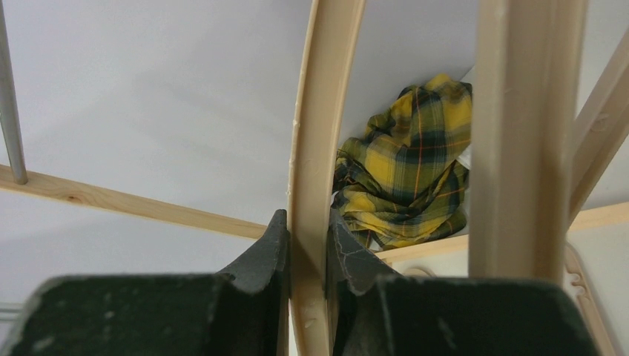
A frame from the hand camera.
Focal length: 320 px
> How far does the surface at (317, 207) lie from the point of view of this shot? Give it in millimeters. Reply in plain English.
It's 106 mm away.
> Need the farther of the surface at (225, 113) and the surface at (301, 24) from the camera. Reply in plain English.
The surface at (225, 113) is further away.
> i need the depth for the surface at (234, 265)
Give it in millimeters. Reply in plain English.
Estimated at 84 mm.
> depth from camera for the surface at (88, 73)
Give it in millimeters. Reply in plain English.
467 mm or so.
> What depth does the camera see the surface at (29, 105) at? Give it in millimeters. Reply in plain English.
The depth is 479 mm.
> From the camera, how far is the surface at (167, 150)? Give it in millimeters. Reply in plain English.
Looks like 584 mm.
